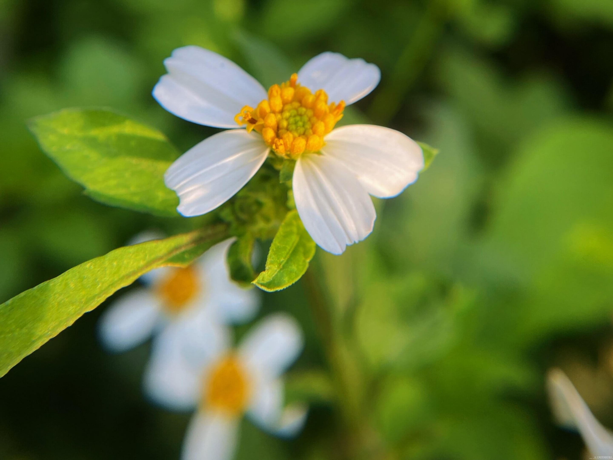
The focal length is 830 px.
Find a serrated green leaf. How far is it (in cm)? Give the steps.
Position in the image: (110, 157)
Edge pixels: (37, 117), (178, 199)
Size in the image = √((178 − 37)² + (199 − 117)²) = 163 px
Actual size ≈ 1.7 cm
Depth = focal length × actual size / size in the image = 830 × 1.7 / 163 = 8.7 cm
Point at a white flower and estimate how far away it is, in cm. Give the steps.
Position in the image: (287, 136)
Edge pixels: (153, 94), (412, 182)
Size in the image = √((412 − 153)² + (182 − 94)²) = 274 px
Actual size ≈ 2.8 cm
Depth = focal length × actual size / size in the image = 830 × 2.8 / 274 = 8.5 cm
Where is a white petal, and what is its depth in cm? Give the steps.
Position in the image: (206, 88)
Edge pixels: (161, 78), (266, 97)
Size in the image = √((266 − 161)² + (97 − 78)²) = 107 px
Actual size ≈ 1.1 cm
Depth = focal length × actual size / size in the image = 830 × 1.1 / 107 = 8.5 cm
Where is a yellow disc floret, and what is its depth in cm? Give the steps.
Position in the image: (292, 118)
Edge pixels: (235, 120), (342, 115)
Size in the image = √((342 − 235)² + (120 − 115)²) = 107 px
Actual size ≈ 1.1 cm
Depth = focal length × actual size / size in the image = 830 × 1.1 / 107 = 8.5 cm
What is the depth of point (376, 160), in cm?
8.5
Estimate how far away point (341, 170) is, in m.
0.09
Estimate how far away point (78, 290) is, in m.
0.08
